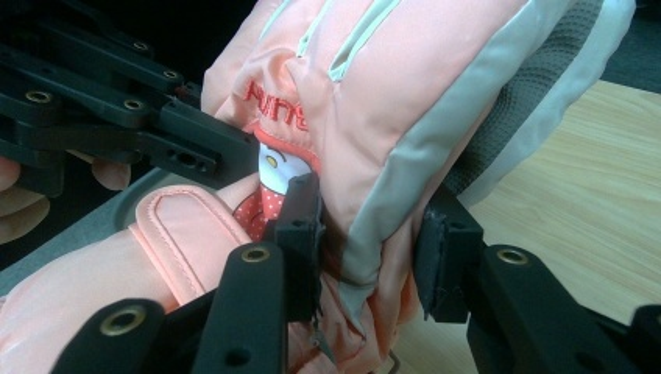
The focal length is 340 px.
From where the picture was taken, the glove at (390,86) is about 0.070 m away.
From where the picture was taken, the surface at (178,290) is about 0.077 m away.
From where the picture was taken, the surface at (574,179) is about 0.291 m away.
From where the picture was taken, the surface at (150,289) is about 0.078 m away.
